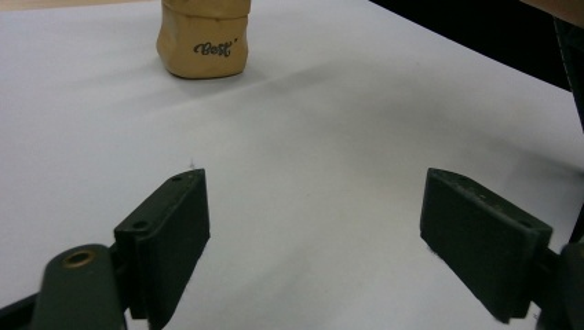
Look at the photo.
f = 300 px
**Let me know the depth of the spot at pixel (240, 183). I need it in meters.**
0.202

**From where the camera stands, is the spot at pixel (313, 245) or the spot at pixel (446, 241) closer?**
spot at pixel (446, 241)

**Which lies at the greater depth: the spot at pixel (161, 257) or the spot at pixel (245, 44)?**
spot at pixel (245, 44)

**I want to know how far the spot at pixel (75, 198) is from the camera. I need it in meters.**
0.171

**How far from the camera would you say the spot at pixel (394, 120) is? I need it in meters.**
0.295

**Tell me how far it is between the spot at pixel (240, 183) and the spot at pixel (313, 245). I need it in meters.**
0.064

